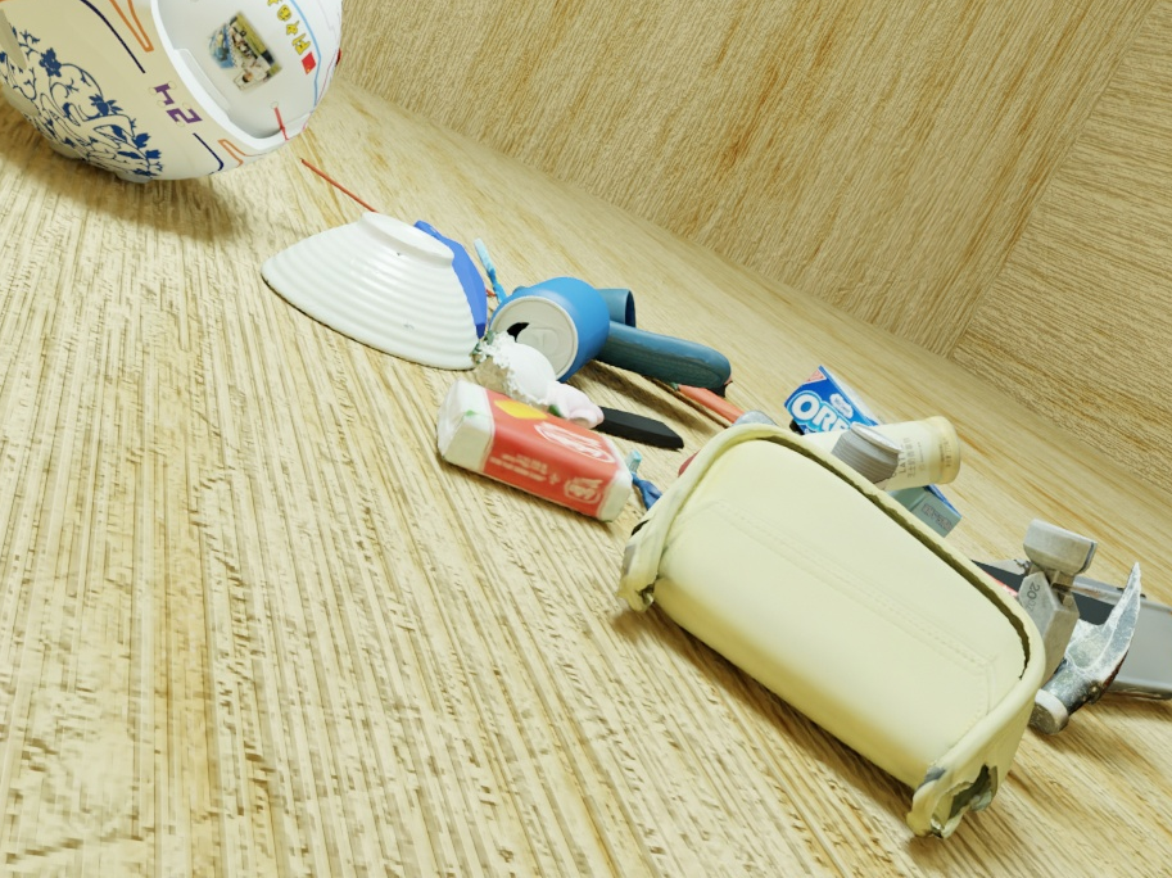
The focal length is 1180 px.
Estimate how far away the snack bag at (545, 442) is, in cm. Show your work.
Edges: (438, 413), (630, 487)
Real size parallel to the image plane ~ 12.5 cm
Apparent size = sqrt((630 - 438)**2 + (487 - 413)**2) = 206 px
Distance from the camera = focal length * real size / apparent size = 1180 * 12.5 / 206 = 71.6 cm
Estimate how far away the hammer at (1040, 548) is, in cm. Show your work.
Edges: (835, 450), (1046, 680)
Real size parallel to the image plane ~ 20.0 cm
Apparent size = sqrt((1046 - 835)**2 + (680 - 450)**2) = 312 px
Distance from the camera = focal length * real size / apparent size = 1180 * 20.0 / 312 = 75.6 cm
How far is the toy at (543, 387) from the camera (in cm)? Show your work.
Edges: (472, 355), (603, 413)
Real size parallel to the image plane ~ 10.3 cm
Apparent size = sqrt((603 - 472)**2 + (413 - 355)**2) = 143 px
Distance from the camera = focal length * real size / apparent size = 1180 * 10.3 / 143 = 85.0 cm
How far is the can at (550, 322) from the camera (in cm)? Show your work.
Edges: (514, 290), (597, 354)
Real size parallel to the image plane ~ 8.6 cm
Apparent size = sqrt((597 - 514)**2 + (354 - 290)**2) = 105 px
Distance from the camera = focal length * real size / apparent size = 1180 * 8.6 / 105 = 96.6 cm
